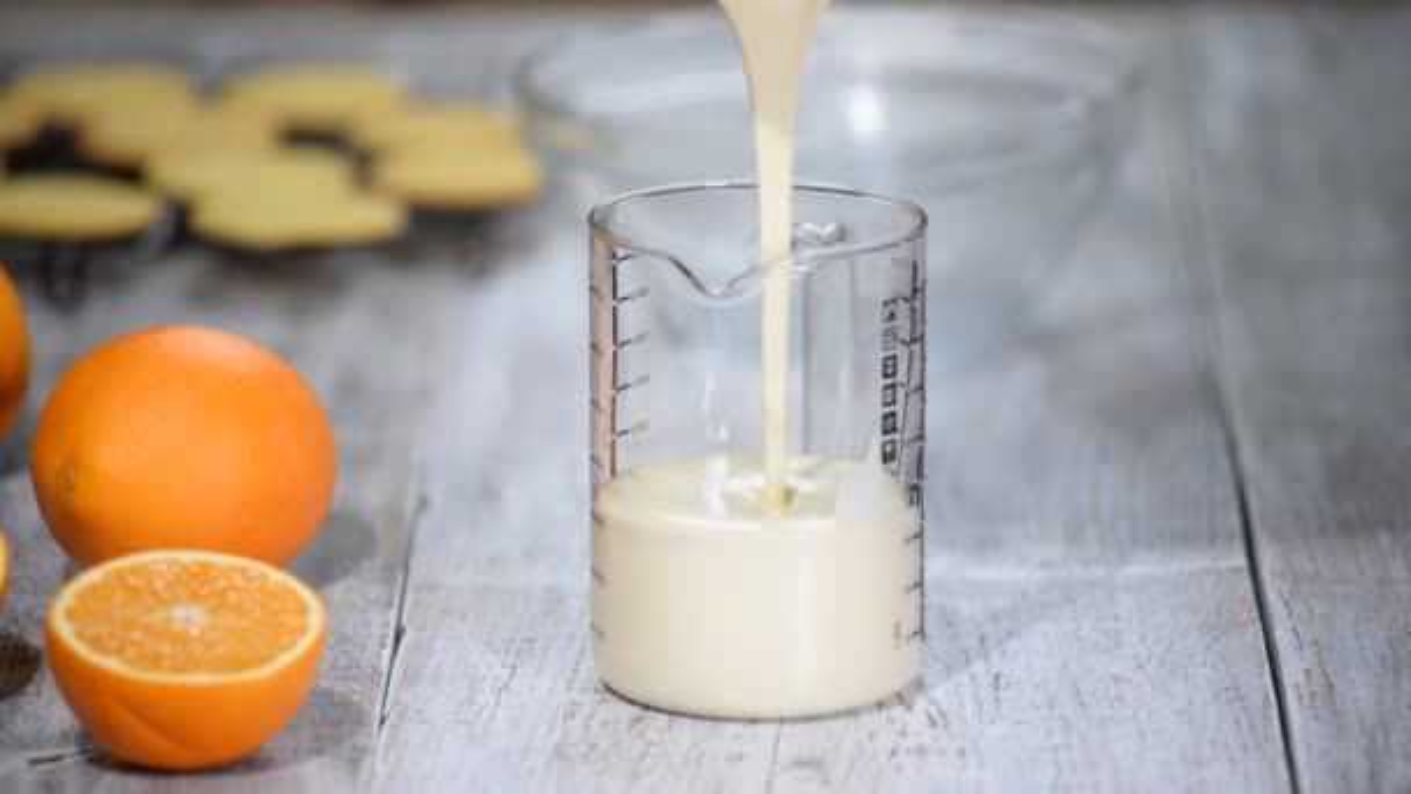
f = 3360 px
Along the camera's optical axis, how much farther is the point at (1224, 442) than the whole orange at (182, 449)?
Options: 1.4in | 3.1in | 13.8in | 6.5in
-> 6.5in
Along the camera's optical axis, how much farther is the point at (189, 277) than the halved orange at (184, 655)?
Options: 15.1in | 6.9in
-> 15.1in
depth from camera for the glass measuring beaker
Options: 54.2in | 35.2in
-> 35.2in
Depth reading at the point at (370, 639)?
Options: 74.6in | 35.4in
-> 35.4in
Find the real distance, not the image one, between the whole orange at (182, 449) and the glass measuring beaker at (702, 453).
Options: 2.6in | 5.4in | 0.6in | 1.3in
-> 5.4in
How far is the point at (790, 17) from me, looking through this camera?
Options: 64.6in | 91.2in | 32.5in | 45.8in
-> 32.5in
